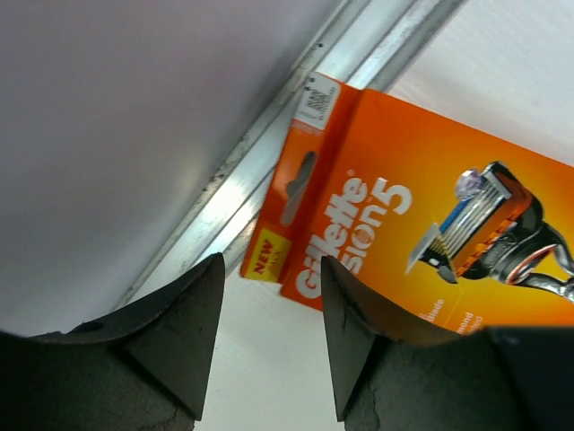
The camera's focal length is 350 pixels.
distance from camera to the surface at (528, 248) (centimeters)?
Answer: 14.7 cm
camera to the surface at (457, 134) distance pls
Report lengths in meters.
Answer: 0.139 m
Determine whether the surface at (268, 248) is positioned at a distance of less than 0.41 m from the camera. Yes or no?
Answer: yes
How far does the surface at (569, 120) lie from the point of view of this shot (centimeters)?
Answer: 15.5 cm
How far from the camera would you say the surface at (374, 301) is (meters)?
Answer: 0.093 m
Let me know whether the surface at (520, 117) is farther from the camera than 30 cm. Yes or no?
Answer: no
